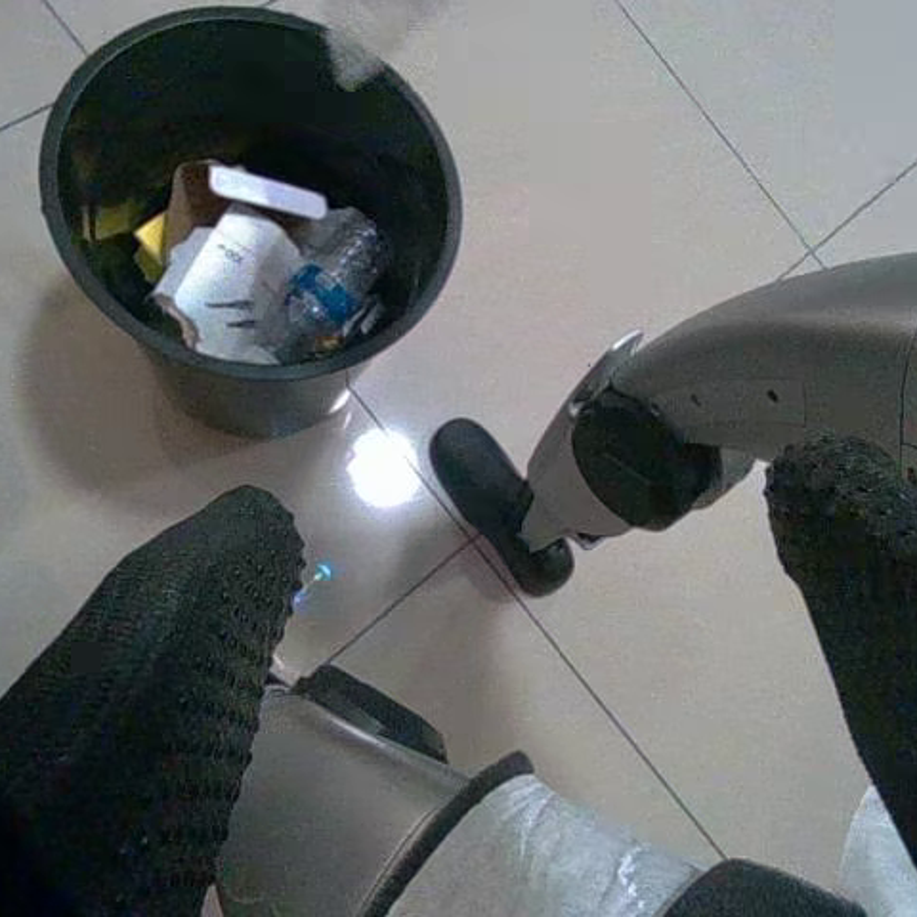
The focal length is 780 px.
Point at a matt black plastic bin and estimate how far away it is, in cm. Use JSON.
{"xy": [228, 85], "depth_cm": 54.2}
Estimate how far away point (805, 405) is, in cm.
27.7
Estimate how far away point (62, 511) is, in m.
0.636
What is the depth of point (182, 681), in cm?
7.0
